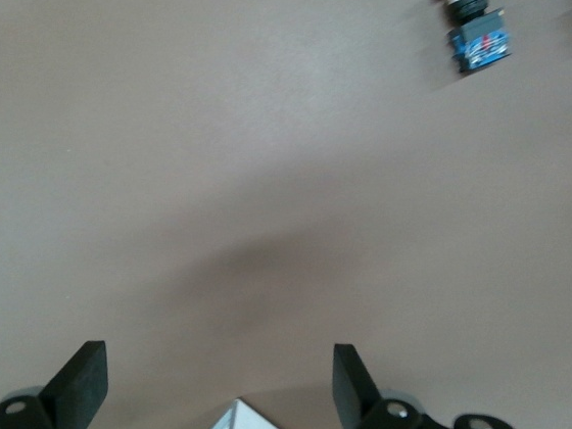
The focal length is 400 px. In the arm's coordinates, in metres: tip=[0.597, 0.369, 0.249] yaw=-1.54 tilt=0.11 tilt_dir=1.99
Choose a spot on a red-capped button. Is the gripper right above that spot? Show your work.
Red-capped button: pixel (472, 15)
Spot straight below the gripper: (262, 229)
Offset right in the image ≈ 0.185 m
Offset up in the image ≈ 0.195 m
Image right, in the arm's axes = (cos(yaw), sin(yaw)) = (cos(-1.54), sin(-1.54)) = (0.031, -1.000)
Image up, in the arm's axes = (-sin(yaw), cos(yaw)) = (1.000, 0.031)
Move = offset right × image right + offset up × image up = 0.185 × (0.031, -1.000) + 0.195 × (1.000, 0.031) = (0.201, -0.179) m
New position = tip + move = (0.597, 0.369) + (0.201, -0.179) = (0.798, 0.190) m
Length of the move = √(0.201² + (-0.179)²) = 0.269 m
Lined up (within 0.02 m)? 0.269 ≥ 0.02, so no
